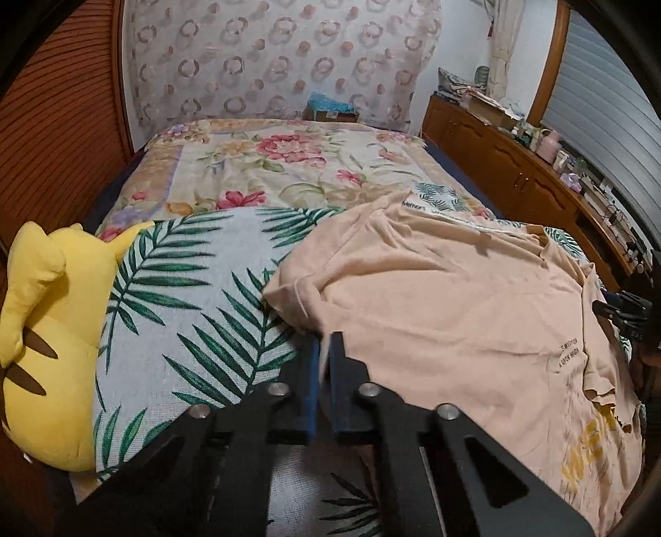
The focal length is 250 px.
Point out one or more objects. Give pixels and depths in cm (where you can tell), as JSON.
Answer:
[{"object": "plush toy", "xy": [54, 343]}, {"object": "dresser", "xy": [517, 165], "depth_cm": 107.5}]

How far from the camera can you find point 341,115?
148.5cm

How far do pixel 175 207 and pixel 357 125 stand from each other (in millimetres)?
1048

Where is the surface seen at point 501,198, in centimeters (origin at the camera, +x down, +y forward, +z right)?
(-48.0, 124.7, 110.0)

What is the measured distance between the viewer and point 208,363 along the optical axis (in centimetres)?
11.6

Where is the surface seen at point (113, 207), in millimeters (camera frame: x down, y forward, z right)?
(-178, 473, -544)

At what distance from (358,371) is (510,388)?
4.50 inches

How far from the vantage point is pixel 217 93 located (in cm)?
131.0

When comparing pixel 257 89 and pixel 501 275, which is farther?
pixel 257 89

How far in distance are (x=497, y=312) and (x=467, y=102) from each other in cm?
192.3

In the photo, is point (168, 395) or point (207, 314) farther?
point (207, 314)

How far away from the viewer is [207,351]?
120mm

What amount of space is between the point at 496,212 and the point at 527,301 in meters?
0.94

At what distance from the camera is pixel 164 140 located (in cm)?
79.6

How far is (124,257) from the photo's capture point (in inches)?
5.72

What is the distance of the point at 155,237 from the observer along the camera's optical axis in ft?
0.52

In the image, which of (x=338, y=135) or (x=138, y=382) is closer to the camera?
(x=138, y=382)

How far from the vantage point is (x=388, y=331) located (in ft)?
0.43
